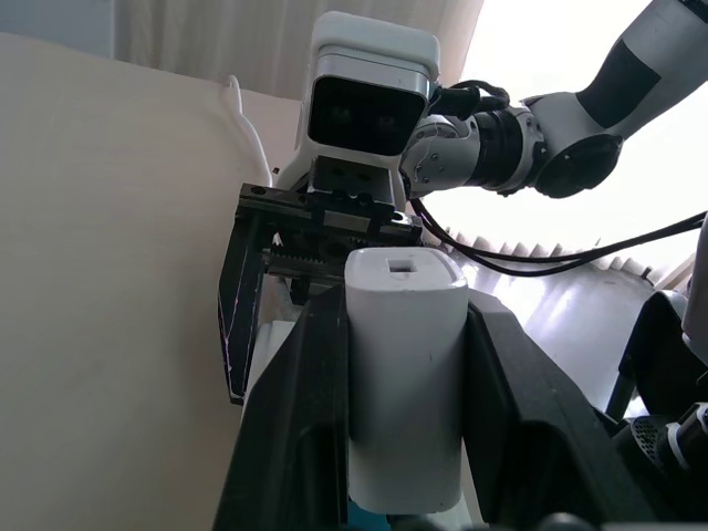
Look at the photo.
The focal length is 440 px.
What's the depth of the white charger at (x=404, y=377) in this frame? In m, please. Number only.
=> 0.075
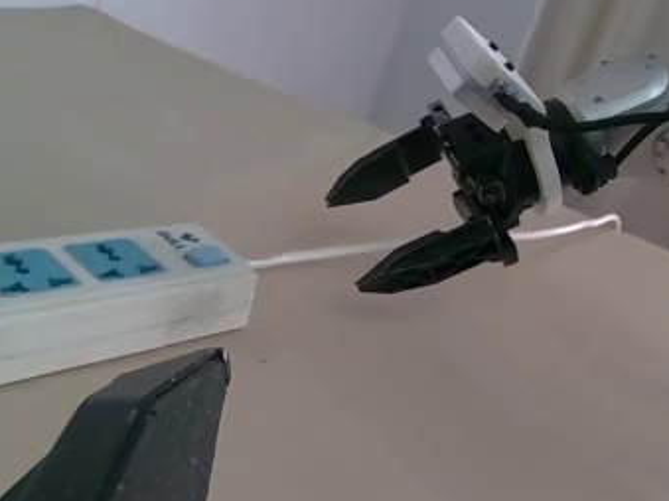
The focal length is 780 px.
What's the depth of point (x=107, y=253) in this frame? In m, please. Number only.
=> 0.347
